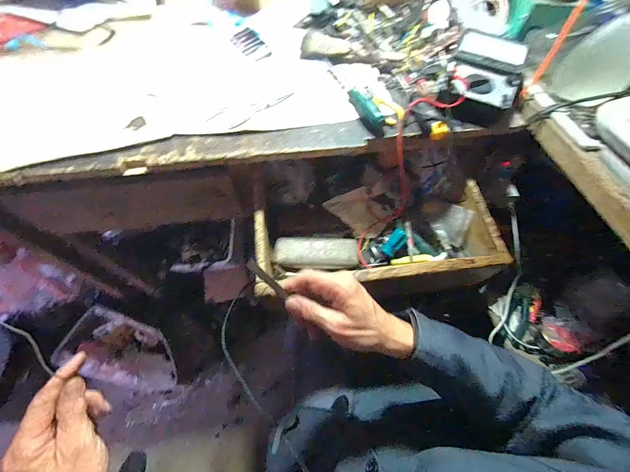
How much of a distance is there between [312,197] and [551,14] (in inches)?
19.27

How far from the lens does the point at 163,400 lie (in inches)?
35.87

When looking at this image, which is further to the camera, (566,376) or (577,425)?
(566,376)

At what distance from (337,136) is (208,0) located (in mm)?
468

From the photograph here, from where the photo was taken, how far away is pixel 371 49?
0.503 metres

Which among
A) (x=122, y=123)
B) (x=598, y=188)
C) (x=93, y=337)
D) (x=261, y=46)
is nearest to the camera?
(x=598, y=188)

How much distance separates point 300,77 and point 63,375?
52.7 centimetres

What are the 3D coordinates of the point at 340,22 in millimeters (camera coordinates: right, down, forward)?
(53, -451, 595)

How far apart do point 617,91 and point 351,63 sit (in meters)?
0.414

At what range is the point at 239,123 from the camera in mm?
451

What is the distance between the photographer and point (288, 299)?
32.5 cm

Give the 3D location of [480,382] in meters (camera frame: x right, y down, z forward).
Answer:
(0.190, 0.168, 0.326)

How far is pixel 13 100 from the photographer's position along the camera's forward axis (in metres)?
0.480

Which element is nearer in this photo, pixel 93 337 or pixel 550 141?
pixel 550 141

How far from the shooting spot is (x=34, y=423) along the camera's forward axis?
25.2 centimetres

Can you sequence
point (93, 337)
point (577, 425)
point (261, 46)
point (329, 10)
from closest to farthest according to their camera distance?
point (577, 425) → point (261, 46) → point (329, 10) → point (93, 337)

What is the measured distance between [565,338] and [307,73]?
2.472ft

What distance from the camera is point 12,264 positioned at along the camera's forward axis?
929mm

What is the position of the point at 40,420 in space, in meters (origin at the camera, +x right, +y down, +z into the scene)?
(-0.248, 0.166, 0.255)

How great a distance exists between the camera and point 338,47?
523 millimetres

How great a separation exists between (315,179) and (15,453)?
491 millimetres

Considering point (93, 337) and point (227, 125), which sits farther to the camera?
point (93, 337)

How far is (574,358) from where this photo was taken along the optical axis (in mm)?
587
